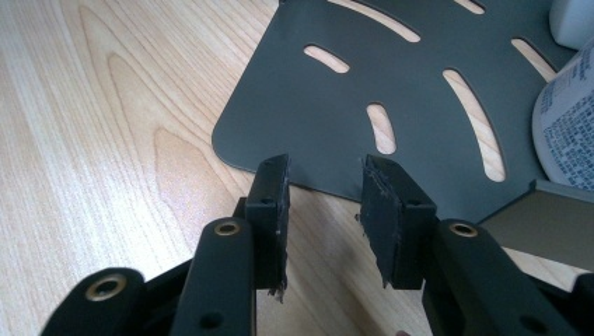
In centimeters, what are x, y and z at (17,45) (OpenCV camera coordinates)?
(-14.9, -6.6, 16.3)

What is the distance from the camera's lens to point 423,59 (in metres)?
0.14

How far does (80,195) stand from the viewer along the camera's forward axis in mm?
122

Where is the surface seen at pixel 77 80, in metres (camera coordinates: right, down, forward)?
(-0.108, -0.044, 0.149)

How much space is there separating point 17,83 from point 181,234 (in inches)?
4.84

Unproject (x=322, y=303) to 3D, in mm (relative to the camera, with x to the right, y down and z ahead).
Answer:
(9, 44, 100)

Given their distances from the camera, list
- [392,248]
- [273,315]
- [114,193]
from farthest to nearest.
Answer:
[114,193]
[273,315]
[392,248]

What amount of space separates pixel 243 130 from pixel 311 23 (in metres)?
0.07

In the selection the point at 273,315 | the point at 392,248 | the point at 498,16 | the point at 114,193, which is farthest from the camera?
the point at 498,16

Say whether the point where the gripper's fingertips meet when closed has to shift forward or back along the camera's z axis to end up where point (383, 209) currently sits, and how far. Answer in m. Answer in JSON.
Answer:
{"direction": "back", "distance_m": 0.035}

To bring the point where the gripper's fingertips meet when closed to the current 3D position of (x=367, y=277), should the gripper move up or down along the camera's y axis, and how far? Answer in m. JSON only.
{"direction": "down", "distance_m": 0.028}

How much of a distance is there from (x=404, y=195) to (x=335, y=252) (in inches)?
1.76

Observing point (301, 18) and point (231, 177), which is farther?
point (301, 18)

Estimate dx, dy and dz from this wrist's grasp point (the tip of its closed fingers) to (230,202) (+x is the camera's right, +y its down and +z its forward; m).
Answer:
(-0.034, 0.005, 0.005)

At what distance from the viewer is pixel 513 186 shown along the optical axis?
11.3 centimetres

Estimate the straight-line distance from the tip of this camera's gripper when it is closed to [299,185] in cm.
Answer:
1.0

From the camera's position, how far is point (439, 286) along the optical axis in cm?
6.2

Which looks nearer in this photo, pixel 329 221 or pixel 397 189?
pixel 397 189

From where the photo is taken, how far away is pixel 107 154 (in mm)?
130

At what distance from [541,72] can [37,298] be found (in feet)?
0.72

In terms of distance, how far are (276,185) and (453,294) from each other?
1.76 inches

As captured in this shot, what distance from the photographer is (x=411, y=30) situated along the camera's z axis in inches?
5.95

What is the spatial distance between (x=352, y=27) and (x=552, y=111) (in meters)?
0.09

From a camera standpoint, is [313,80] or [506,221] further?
[313,80]

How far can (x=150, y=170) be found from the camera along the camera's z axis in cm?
12.5

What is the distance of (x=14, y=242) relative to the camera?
4.49 inches

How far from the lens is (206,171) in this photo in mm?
124
